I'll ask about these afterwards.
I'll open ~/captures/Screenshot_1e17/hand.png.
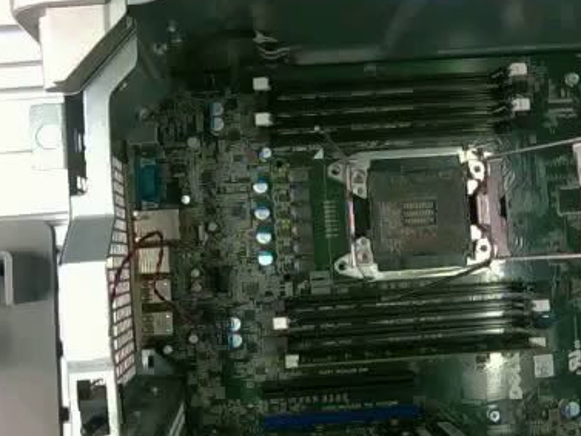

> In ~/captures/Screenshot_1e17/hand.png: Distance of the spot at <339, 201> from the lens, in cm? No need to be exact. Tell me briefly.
Roughly 36 centimeters.
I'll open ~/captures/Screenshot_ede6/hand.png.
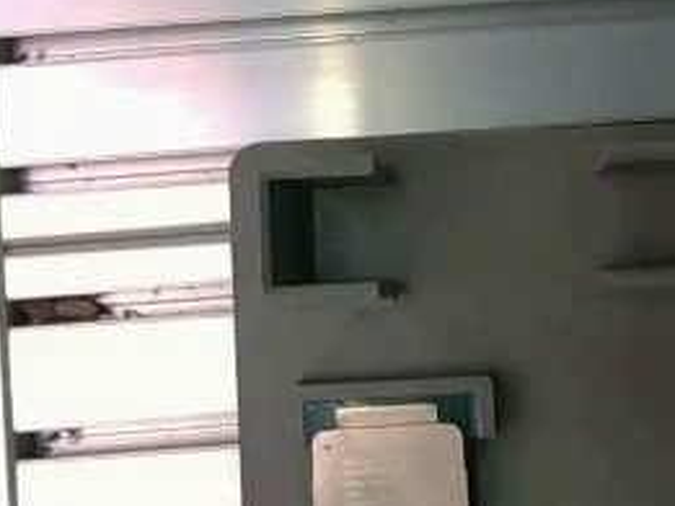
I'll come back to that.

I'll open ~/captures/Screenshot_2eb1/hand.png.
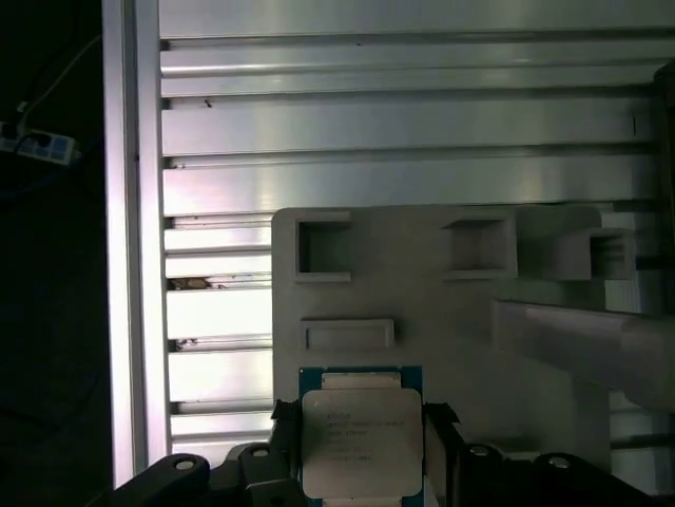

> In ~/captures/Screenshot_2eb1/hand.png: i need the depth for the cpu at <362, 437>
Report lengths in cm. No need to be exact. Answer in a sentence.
That's 14 centimeters.
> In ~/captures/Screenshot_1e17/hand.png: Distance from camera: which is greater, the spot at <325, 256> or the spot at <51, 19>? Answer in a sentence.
I think the spot at <325, 256>.
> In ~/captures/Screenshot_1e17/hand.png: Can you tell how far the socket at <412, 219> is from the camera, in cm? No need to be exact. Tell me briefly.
About 36 centimeters from the camera.
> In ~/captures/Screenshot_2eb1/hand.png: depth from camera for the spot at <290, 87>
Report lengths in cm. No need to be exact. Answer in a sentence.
That's 28 centimeters.
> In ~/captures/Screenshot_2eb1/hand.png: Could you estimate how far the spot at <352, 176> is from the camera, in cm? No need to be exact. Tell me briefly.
28 centimeters, roughly.
